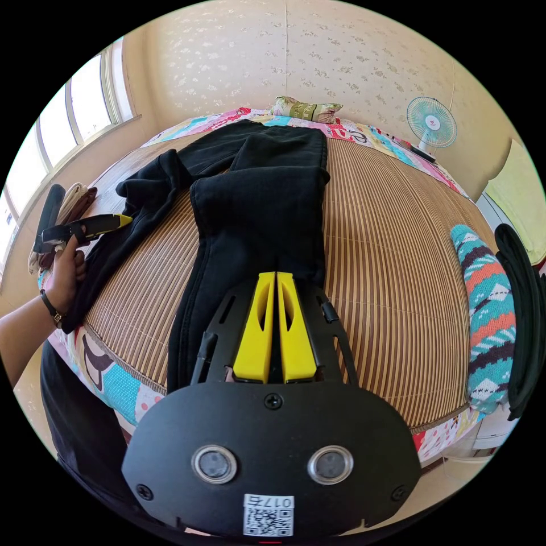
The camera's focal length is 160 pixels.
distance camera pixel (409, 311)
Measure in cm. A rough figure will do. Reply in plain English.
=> Estimated at 18 cm.
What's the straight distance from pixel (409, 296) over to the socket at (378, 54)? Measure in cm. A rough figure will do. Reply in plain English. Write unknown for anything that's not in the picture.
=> unknown
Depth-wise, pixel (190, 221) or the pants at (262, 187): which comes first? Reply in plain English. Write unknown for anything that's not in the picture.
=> Looks like the pants at (262, 187).
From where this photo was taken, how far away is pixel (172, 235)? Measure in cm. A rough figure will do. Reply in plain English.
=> Roughly 25 cm from the viewpoint.
